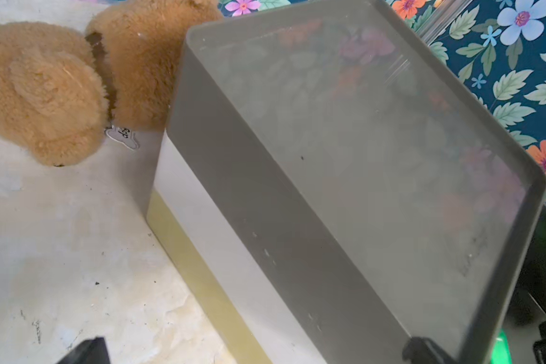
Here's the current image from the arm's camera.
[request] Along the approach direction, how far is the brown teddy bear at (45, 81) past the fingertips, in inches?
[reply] 6.8
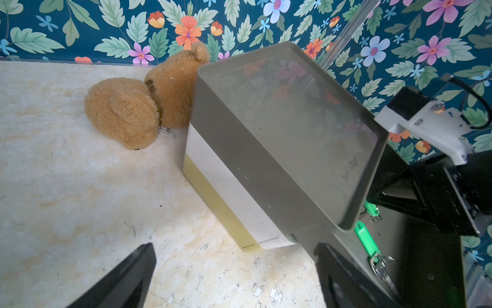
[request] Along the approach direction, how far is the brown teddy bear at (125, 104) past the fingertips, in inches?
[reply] 7.6
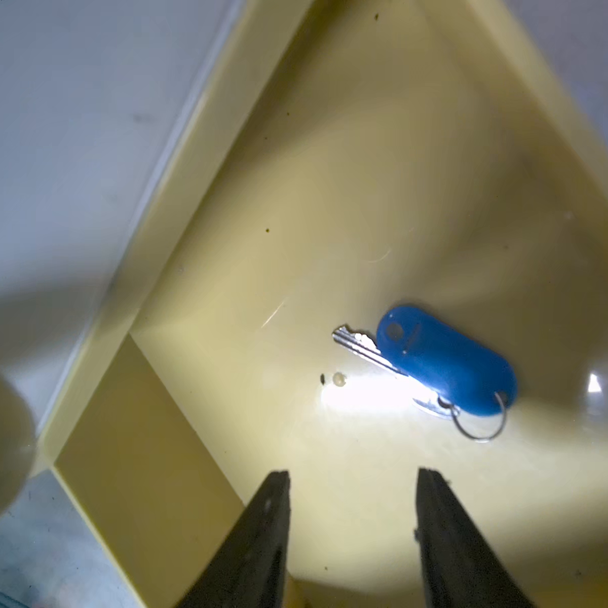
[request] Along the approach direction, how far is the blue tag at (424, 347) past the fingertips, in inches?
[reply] 1.3
